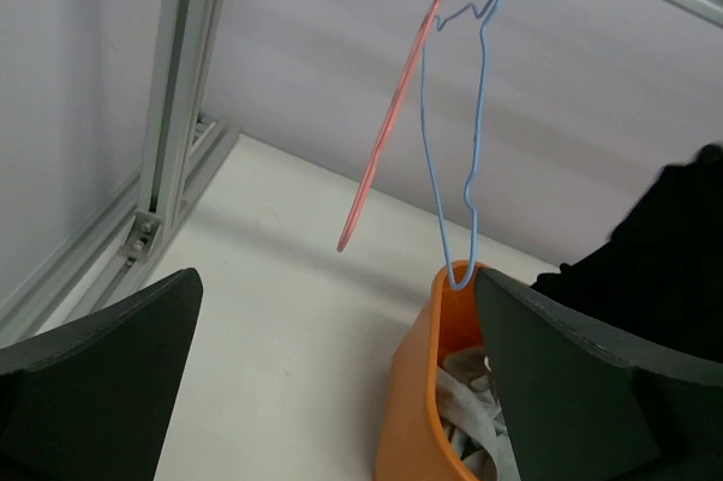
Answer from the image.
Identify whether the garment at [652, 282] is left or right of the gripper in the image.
Right

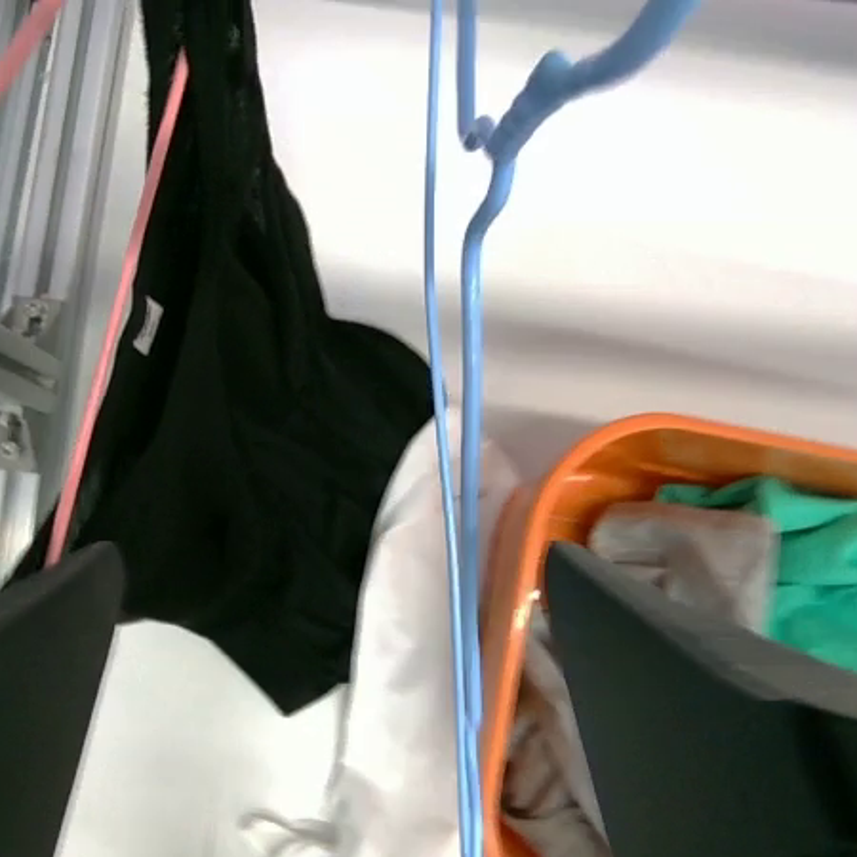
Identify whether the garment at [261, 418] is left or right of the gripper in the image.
Left

